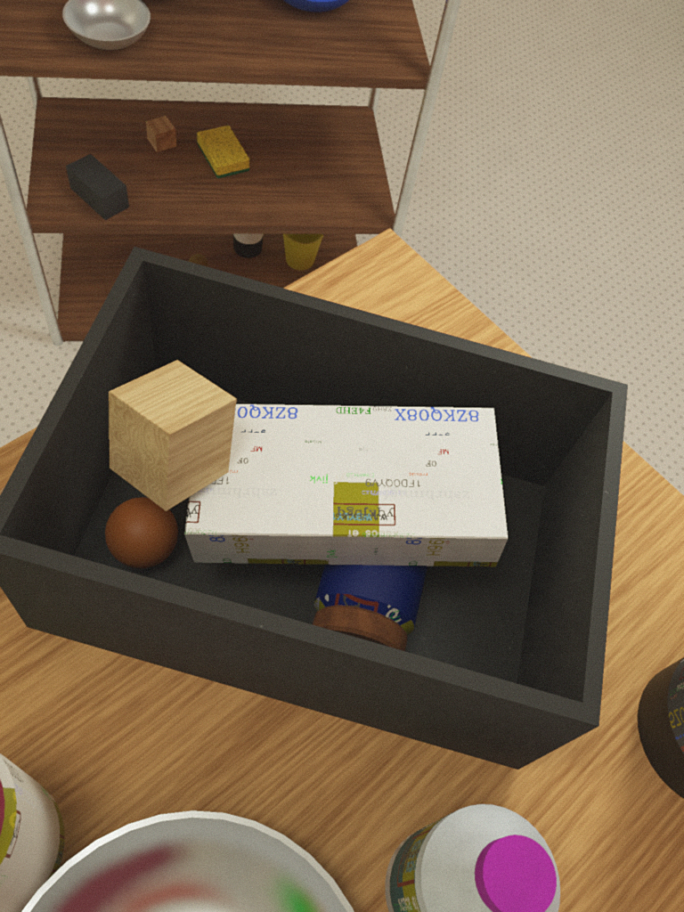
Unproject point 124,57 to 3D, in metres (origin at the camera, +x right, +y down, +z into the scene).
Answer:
(-0.290, -0.532, 1.091)

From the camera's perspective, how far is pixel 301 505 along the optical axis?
0.438 meters

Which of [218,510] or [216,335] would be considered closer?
[218,510]

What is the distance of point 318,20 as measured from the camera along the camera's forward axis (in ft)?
3.888

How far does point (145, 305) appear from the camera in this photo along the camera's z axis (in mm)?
506

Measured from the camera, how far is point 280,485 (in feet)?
1.457

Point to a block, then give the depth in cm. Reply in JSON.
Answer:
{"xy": [170, 433], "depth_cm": 38.6}

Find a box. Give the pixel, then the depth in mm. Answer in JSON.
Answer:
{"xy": [354, 488], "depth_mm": 444}

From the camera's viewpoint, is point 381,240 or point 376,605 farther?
point 381,240

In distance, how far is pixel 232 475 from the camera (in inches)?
17.60

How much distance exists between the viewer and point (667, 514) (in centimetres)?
57.6

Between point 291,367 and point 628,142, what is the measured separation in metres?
1.849

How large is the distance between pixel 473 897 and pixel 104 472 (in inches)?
12.72

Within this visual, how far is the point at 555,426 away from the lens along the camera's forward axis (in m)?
0.511

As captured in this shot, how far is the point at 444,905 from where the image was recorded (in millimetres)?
345

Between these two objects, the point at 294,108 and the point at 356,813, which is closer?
the point at 356,813

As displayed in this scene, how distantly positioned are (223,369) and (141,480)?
150 millimetres

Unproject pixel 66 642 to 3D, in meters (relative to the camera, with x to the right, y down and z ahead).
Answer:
(-0.162, 0.110, 0.481)

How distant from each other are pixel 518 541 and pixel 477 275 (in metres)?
1.307
